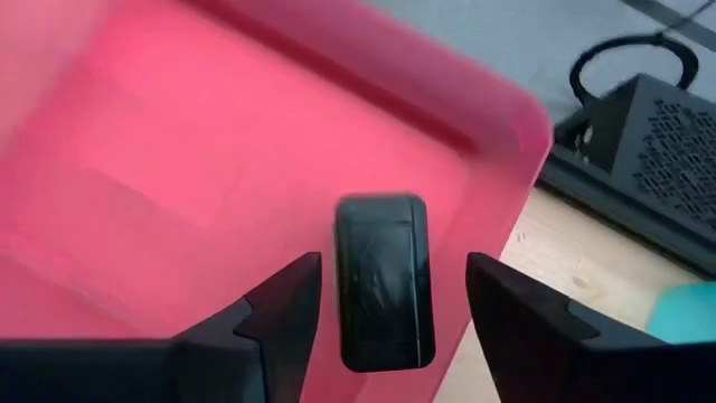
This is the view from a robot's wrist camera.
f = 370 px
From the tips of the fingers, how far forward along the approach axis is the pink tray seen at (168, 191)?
Estimated 0.092 m.
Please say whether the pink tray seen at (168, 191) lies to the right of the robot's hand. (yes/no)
No
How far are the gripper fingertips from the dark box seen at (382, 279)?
Looks like 0.009 m.
